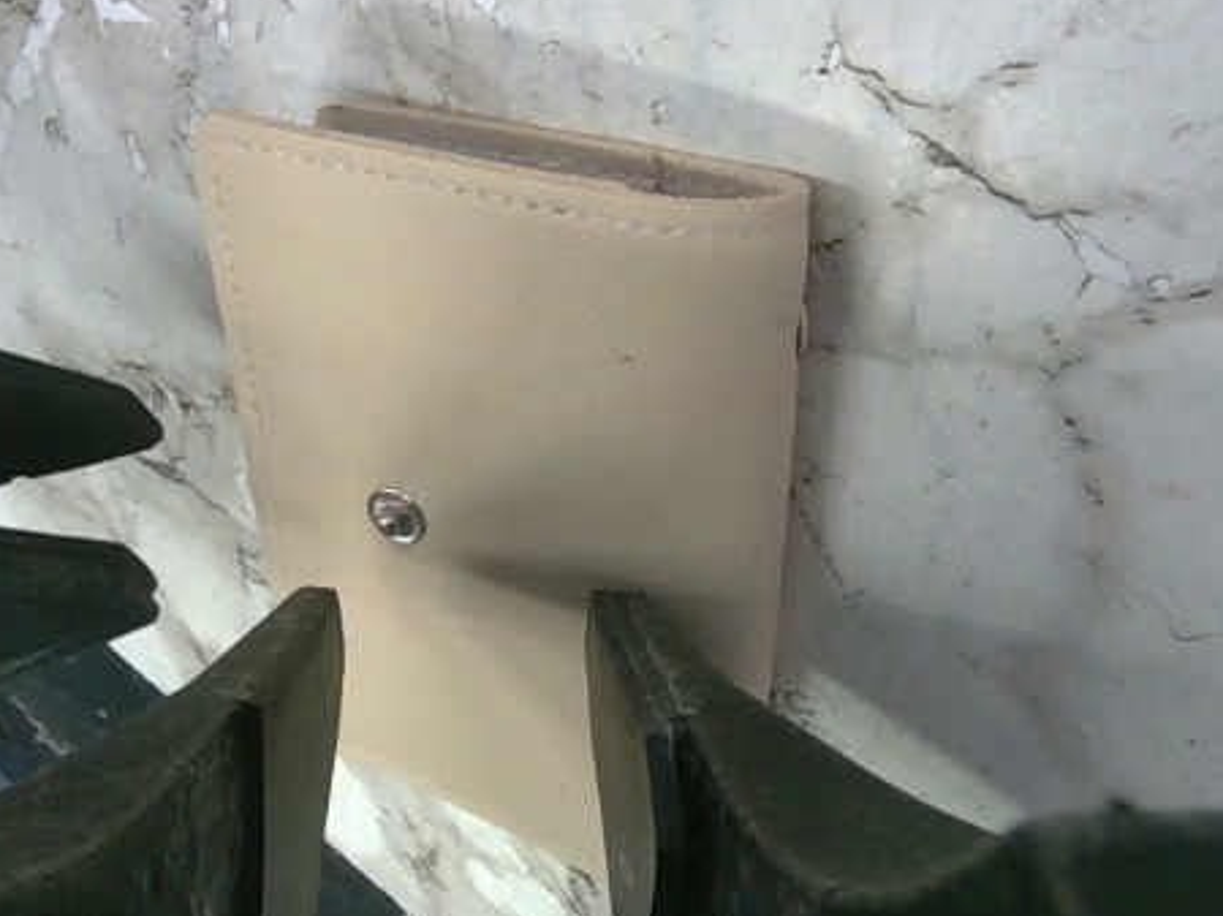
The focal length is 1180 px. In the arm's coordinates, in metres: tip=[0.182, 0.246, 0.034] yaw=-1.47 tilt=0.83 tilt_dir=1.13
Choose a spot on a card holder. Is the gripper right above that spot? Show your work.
Card holder: pixel (506, 387)
Going straight down, the gripper lands at: (520, 580)
Gap right in the image ~ 0.000 m
Gap up in the image ~ 0.028 m
Image right, in the arm's axes = (cos(yaw), sin(yaw)) = (cos(-1.47), sin(-1.47)) = (0.101, -0.995)
Image up, in the arm's axes = (-sin(yaw), cos(yaw)) = (0.995, 0.101)
Move = gap right * image right + gap up * image up = 0.000 * (0.101, -0.995) + 0.028 * (0.995, 0.101) = (0.028, 0.003) m
Target = tip + move = (0.182, 0.246) + (0.028, 0.003) = (0.210, 0.249) m
Length of the move = sqrt(0.028**2 + 0.003**2) = 0.028 m
Lined up (within 0.02 m)? 0.028 >= 0.02, so no
